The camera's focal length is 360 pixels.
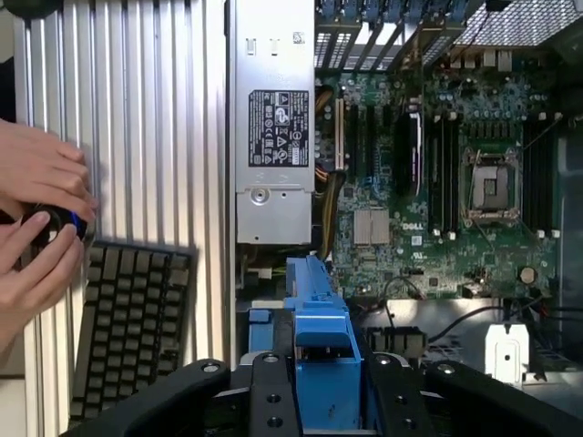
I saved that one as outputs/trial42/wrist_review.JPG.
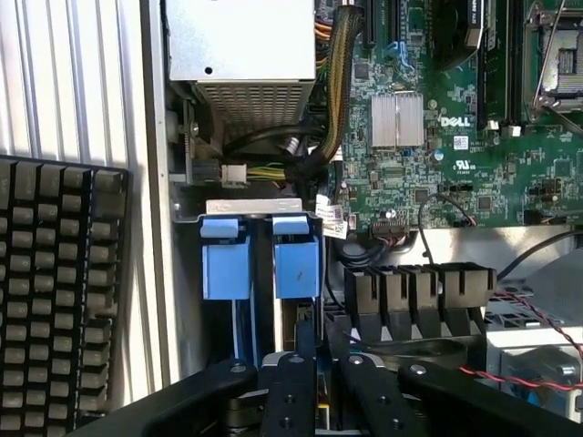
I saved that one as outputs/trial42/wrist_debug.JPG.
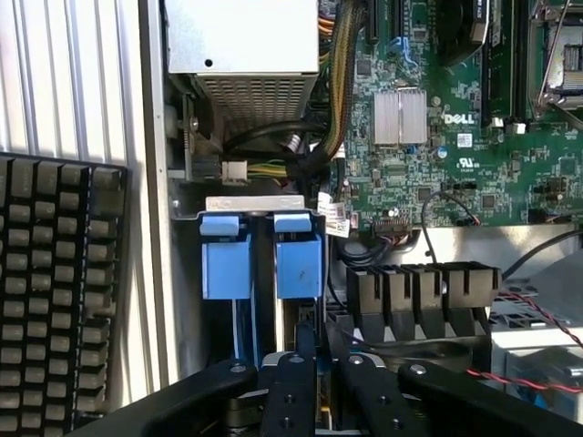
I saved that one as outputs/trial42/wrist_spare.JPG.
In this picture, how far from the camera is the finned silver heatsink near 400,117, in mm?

Depth: 294 millimeters.

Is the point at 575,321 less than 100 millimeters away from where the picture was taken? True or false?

False.

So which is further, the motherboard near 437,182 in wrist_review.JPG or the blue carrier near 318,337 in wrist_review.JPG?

I think the motherboard.

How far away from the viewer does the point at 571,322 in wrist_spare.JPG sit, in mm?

Somewhere near 250 millimeters.

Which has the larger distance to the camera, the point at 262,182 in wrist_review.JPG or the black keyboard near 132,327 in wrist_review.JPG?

My answer is the black keyboard near 132,327 in wrist_review.JPG.

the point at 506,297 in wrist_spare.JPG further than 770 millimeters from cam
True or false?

False.

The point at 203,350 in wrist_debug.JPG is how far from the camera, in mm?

About 222 millimeters from the camera.

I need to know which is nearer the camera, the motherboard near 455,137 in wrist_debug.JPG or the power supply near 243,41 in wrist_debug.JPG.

It's the power supply.

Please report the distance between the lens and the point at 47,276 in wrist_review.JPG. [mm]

Maybe 399 millimeters.

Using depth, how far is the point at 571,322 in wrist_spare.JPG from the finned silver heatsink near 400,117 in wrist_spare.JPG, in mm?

Roughly 196 millimeters.

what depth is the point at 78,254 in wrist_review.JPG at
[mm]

Looks like 421 millimeters.

